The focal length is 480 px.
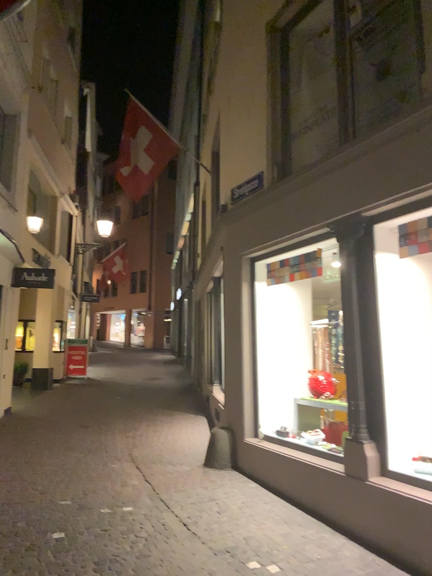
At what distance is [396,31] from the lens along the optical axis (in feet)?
13.3

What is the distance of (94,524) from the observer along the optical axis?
4012 mm

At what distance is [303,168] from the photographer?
4.90 meters

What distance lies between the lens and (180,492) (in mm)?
4832

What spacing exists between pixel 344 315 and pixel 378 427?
1018mm

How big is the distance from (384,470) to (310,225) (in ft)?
7.75

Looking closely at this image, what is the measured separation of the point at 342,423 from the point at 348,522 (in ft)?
3.49

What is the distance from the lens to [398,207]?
12.8 feet

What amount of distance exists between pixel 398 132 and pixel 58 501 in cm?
439

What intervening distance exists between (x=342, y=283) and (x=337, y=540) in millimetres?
2192

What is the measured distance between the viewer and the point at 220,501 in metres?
4.64

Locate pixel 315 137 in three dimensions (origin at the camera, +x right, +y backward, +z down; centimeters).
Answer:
(103, -493, -149)

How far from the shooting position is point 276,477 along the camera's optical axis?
493 centimetres

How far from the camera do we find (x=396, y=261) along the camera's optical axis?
172 inches

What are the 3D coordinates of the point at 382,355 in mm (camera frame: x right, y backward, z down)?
(1497, -4281, 660)

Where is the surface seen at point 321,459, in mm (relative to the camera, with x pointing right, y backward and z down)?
(1016, -4559, 1688)

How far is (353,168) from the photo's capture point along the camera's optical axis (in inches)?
168
